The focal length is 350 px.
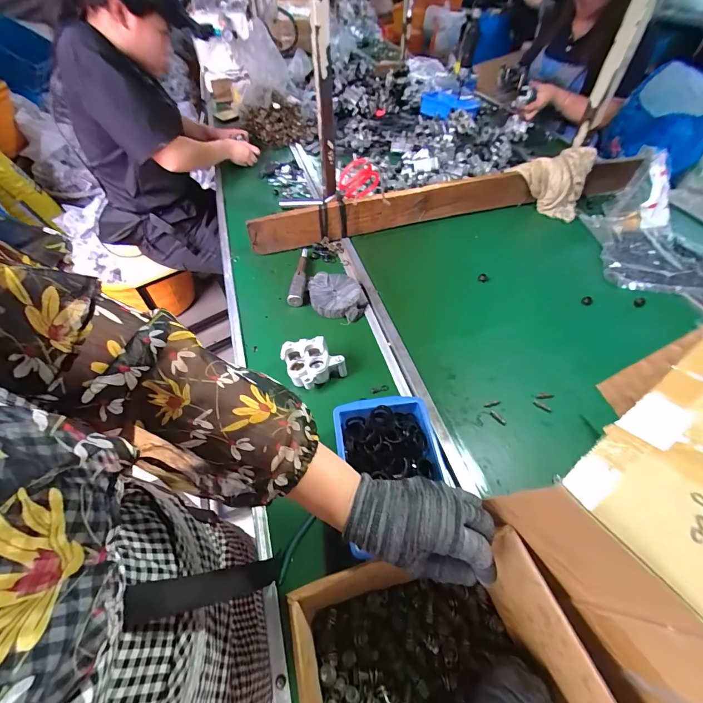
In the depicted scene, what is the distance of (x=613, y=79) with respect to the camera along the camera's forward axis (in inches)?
31.38

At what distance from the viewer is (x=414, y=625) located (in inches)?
14.63

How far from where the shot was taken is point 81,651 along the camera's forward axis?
0.155m

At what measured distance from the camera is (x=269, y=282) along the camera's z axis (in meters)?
0.798

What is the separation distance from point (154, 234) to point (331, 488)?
1.107 meters

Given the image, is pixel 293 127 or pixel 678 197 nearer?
pixel 293 127

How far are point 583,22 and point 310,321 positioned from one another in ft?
4.882

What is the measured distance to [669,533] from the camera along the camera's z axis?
24.6cm

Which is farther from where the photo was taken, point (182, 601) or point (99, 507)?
point (182, 601)

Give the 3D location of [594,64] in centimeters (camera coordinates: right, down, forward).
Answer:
(82.3, -97.2, 119.4)

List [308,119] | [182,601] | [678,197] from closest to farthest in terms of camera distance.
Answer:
[182,601] < [308,119] < [678,197]

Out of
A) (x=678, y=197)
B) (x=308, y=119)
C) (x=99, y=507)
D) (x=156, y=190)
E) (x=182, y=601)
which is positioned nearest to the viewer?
(x=99, y=507)

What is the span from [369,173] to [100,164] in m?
0.794

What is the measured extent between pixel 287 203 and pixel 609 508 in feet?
3.156

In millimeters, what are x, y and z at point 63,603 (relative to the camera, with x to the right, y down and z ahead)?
(-132, 115, 161)

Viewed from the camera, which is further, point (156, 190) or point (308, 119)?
point (308, 119)

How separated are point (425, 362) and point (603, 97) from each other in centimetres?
79.3

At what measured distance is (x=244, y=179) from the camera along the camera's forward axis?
3.690 feet

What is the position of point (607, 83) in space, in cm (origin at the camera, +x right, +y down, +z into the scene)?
(58.2, -60.9, 80.3)

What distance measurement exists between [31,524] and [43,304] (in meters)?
0.102

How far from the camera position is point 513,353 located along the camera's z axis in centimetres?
63.7

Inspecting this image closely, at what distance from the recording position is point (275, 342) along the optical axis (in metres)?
0.766

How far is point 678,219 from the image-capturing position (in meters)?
0.904
